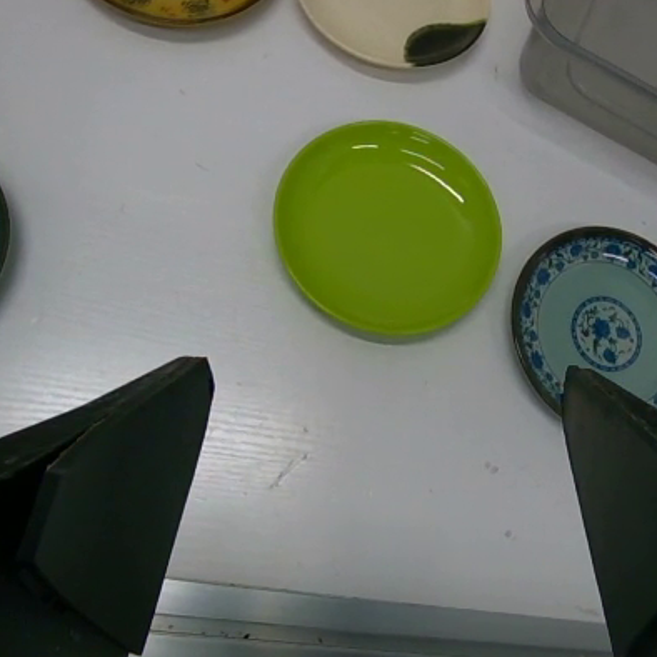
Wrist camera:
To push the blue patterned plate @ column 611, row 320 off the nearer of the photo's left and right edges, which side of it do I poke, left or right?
Left
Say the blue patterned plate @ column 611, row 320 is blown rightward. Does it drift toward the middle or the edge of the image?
The edge
